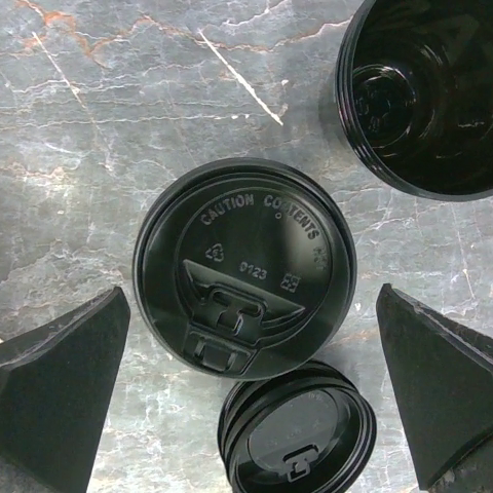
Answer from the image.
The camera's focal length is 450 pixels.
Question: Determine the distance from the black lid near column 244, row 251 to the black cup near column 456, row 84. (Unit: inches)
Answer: 5.7 inches.

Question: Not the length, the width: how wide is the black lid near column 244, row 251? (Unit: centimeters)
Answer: 8.4 centimeters.

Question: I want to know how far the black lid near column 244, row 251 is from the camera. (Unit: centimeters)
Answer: 16.8 centimeters.

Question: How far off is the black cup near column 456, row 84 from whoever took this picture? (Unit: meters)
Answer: 0.221 meters.

